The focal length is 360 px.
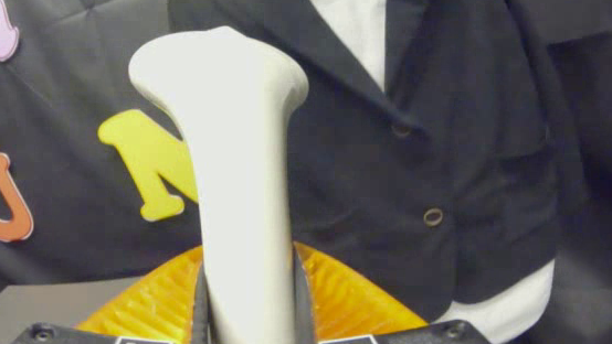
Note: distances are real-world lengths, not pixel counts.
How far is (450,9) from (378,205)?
0.863 feet

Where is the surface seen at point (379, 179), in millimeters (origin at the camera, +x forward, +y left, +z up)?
(386, -80, -11)

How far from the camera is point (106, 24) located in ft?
2.056

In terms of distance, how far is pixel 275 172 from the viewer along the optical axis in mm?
136

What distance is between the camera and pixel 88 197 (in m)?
0.773

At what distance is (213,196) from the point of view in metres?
0.128

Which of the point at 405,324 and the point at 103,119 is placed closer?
the point at 405,324

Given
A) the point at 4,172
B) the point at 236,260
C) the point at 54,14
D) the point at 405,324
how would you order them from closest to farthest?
the point at 405,324
the point at 236,260
the point at 54,14
the point at 4,172

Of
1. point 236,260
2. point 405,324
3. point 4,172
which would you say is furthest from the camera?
point 4,172

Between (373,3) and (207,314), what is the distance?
14.50 inches

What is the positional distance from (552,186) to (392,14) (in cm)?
32.7

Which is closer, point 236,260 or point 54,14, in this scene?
point 236,260

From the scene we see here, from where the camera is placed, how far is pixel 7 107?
2.116 ft

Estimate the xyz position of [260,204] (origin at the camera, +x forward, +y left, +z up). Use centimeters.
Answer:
(12.7, 1.6, -1.4)

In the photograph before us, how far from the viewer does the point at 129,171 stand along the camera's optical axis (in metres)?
0.769

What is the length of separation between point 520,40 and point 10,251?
4.308 ft

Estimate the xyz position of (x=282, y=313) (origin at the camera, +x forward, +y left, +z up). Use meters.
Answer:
(0.109, 0.006, -0.055)

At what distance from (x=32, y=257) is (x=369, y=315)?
1.097 m

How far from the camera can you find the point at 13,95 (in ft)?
2.094

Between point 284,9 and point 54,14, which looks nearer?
point 284,9

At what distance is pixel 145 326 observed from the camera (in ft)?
0.276

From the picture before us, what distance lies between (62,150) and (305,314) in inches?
33.51

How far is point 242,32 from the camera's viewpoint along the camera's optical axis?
0.333 meters
